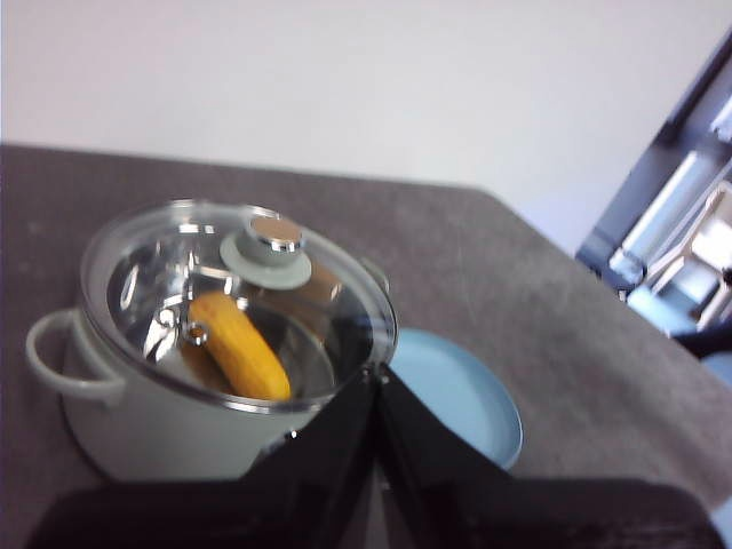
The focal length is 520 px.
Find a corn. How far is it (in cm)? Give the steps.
Location: (253, 368)
Edges: (218, 364), (261, 335)
Size in the image = √((261 - 218)² + (364 - 335)²) = 52 px
Actual size ≈ 4.1 cm
Depth = focal length × actual size / size in the image = 520 × 4.1 / 52 = 41.0 cm
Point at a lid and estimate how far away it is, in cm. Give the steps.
Location: (280, 275)
Edges: (83, 263), (393, 346)
Size in the image = √((393 - 83)² + (346 - 263)²) = 321 px
Actual size ≈ 23.7 cm
Depth = focal length × actual size / size in the image = 520 × 23.7 / 321 = 38.4 cm
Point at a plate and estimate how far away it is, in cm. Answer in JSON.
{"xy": [453, 383], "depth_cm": 61.9}
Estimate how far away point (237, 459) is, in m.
0.33
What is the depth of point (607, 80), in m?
1.32
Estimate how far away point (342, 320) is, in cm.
49.3
